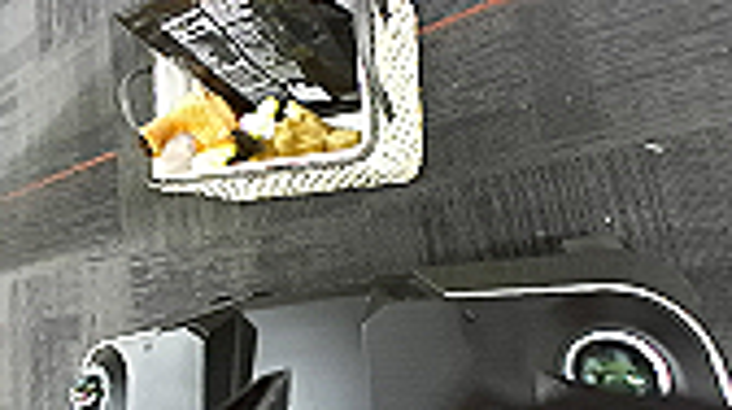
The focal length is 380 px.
The distance from the surface at (647, 106) to the surface at (180, 45) is 613 millimetres.
The camera sees the surface at (647, 106) at a depth of 465 millimetres.
Comparing how far the surface at (89, 141) and the surface at (23, 146) are from the camera, the nearer is the surface at (89, 141).
From the camera's viewpoint, the farther of the surface at (224, 281) and the surface at (433, 368) is the surface at (224, 281).
In this image, the depth of the surface at (150, 141) is roughly 549 millimetres.
Seen from the camera, the surface at (180, 45) lies at a depth of 526 millimetres.
A straight line from the surface at (433, 368) to the surface at (150, 141) would be 493 millimetres long.
